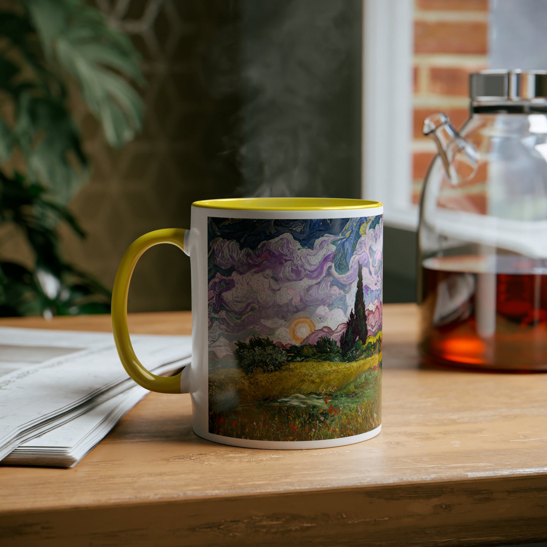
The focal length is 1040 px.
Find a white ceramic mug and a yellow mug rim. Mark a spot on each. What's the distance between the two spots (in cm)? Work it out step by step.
White ceramic mug: pixel (276, 320), depth ≈ 41.0 cm
Yellow mug rim: pixel (287, 204), depth ≈ 47.7 cm
Gap in the image plane ≈ 5.1 cm
Depth gap = 47.7 - 41.0 = 6.7 cm
Distance = √(gap in the image plane² + depth gap²) = √(5.1² + 6.7²) = 8.4 cm
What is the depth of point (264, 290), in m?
0.411
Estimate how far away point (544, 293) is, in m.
0.521
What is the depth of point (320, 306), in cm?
41.1
